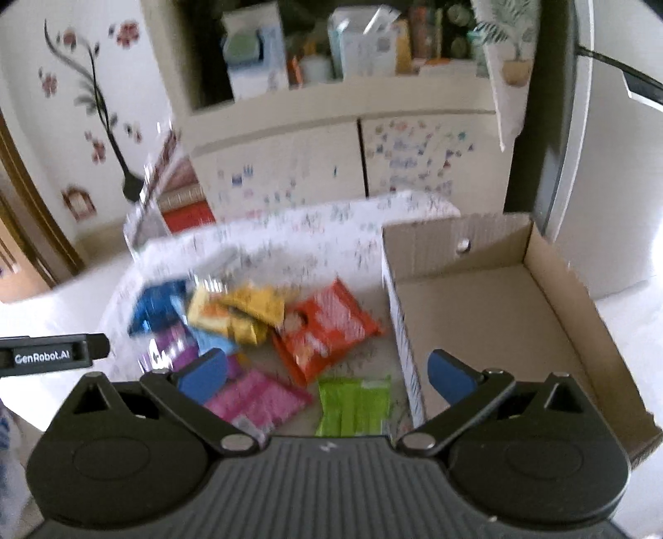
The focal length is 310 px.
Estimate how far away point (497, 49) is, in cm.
28.3
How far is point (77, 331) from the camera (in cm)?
80.2
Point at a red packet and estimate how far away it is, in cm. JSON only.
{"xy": [323, 326], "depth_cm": 29.7}
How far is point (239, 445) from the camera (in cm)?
5.5
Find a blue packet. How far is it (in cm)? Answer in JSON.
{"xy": [155, 313], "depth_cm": 34.2}
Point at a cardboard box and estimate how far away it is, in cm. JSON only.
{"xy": [500, 302], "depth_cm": 30.5}
